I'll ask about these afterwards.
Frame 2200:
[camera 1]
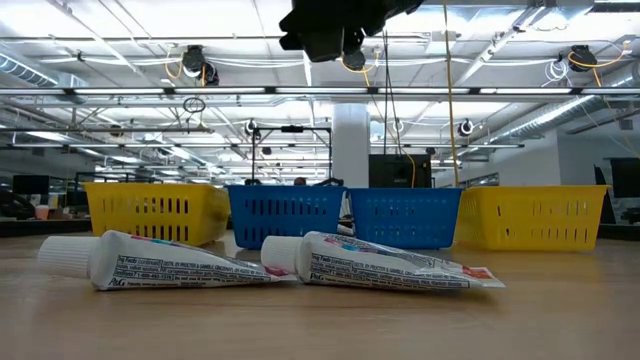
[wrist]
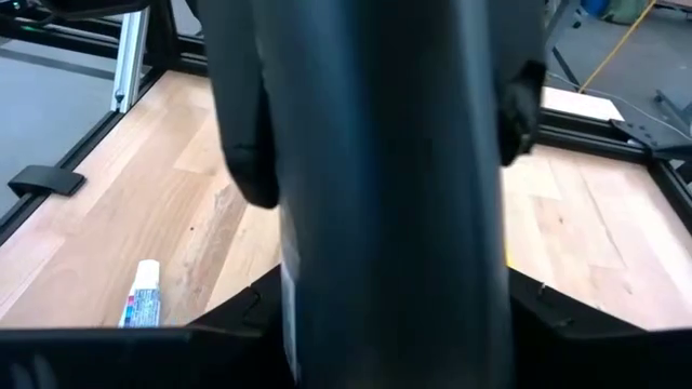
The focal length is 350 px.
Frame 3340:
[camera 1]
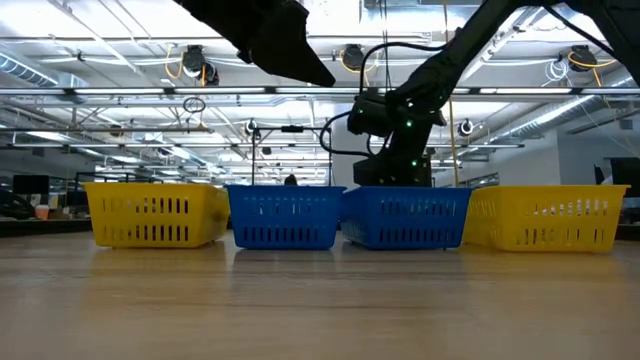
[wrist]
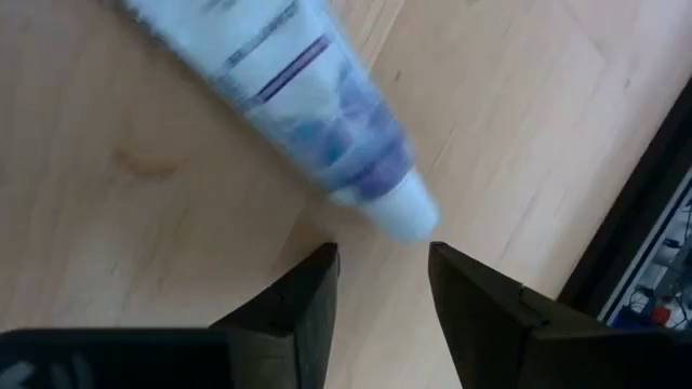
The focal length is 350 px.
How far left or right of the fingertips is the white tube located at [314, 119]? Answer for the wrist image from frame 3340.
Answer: Left: 2 cm.
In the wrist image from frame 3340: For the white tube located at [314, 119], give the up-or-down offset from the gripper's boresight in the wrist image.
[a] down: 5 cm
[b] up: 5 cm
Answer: [b]
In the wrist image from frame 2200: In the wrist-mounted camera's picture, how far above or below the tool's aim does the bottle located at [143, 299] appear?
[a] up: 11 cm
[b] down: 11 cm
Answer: [b]
